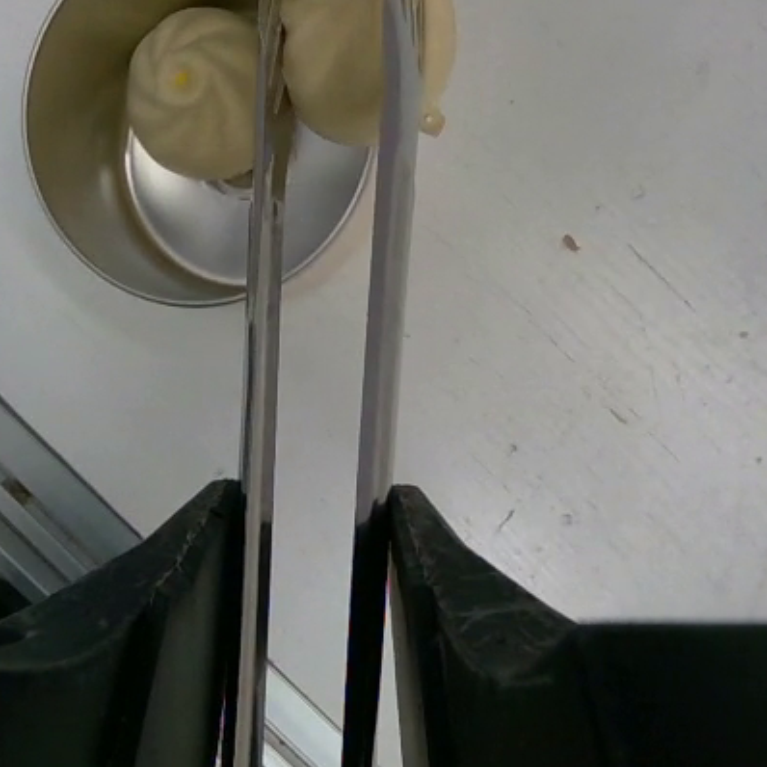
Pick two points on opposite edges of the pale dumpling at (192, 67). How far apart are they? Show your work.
Actual span ≈ 5.6 cm
Edge pixels: (188, 175), (195, 8)
Span in the image = √((195 - 188)² + (175 - 8)²) = 167 px
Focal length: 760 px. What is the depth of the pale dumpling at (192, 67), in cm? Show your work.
Distance = focal length × actual span / span in the image = 760 × 5.6 / 167 = 25.5 cm
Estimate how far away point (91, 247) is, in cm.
25.2
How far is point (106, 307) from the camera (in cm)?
31.4
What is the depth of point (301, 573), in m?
0.317
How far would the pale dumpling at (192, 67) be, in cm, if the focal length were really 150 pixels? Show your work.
Distance = focal length × actual span / span in the image = 150 × 5.6 / 167 = 5.0 cm
